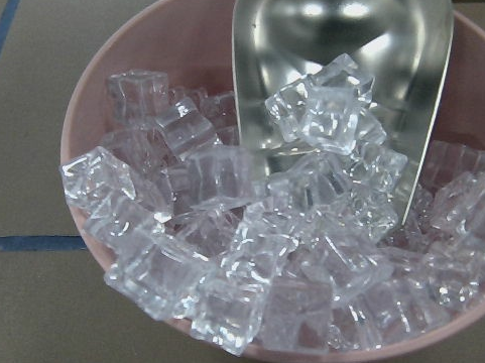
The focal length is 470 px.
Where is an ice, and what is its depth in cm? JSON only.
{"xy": [137, 91], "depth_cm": 22.8}
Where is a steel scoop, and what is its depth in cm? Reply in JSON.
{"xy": [379, 9], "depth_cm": 23.0}
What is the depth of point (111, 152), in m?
0.212
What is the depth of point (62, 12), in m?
0.376
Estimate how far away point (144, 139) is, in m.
0.224
